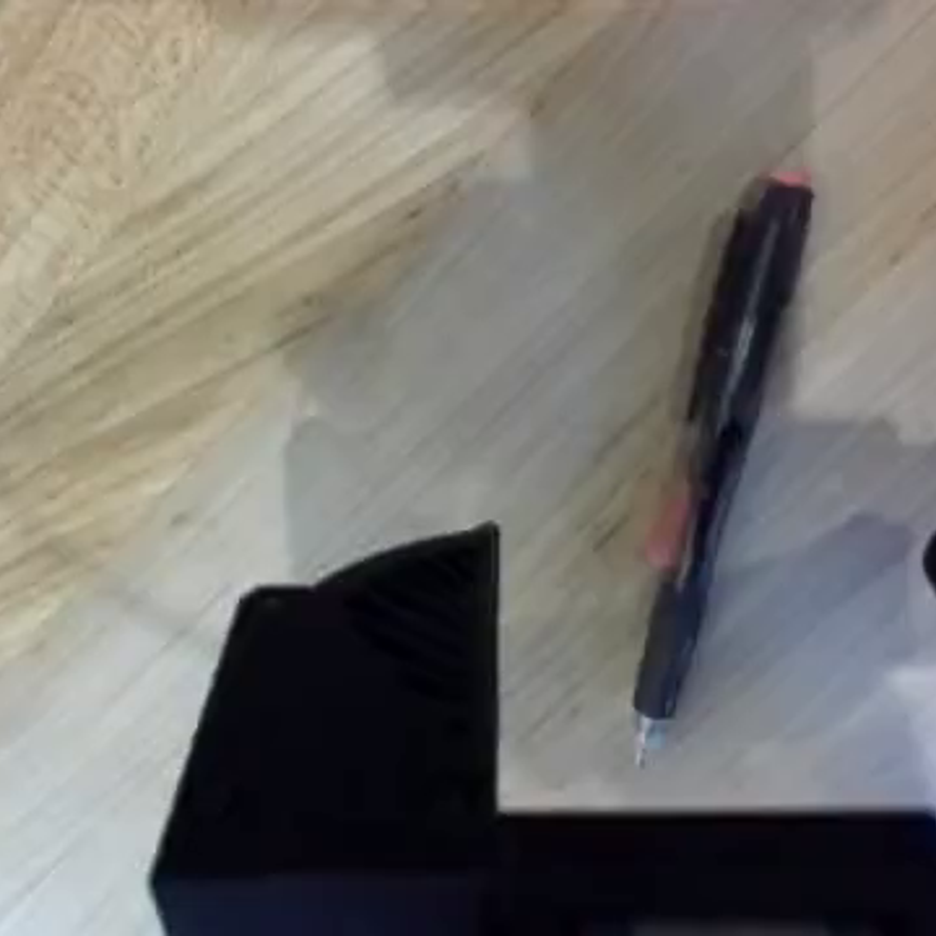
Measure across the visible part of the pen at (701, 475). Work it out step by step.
Real size ≈ 12.8 cm
Edge pixels: (637, 711), (785, 175)
Size in the image = sqrt((785 - 637)^2 + (711 - 175)^2) = 556 px
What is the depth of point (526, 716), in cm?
24.3
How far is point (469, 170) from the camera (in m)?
0.20
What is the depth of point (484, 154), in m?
0.20
